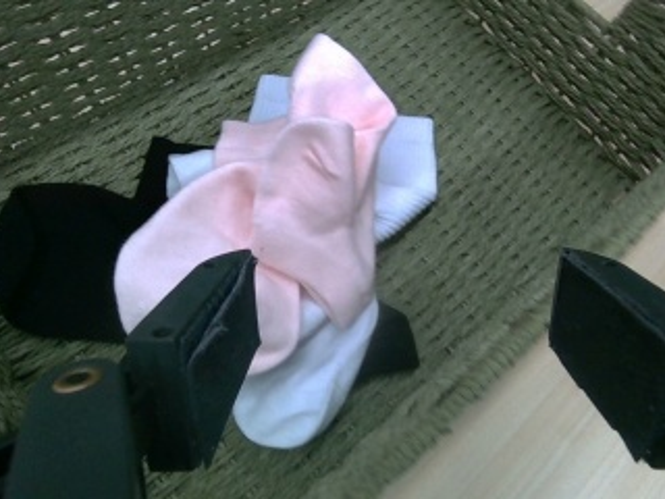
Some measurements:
At what distance from the camera does the black sock near (55, 250) appear in inches?
9.5 inches

At what distance from the camera does the white sock near (410, 177) appear in inches?
10.9 inches

At what distance from the camera does the pink sock near (316, 196) appear in inches?
8.1 inches

At what distance from the camera does the surface at (283, 113) appear in inches?
11.3 inches

At what distance from the camera does the surface at (447, 260) appear in inches?
10.7 inches

At what distance from the camera does the surface at (111, 256) appear in inches?
9.5 inches

Give me the depth of the surface at (329, 77). (Unit: inches)
8.5 inches

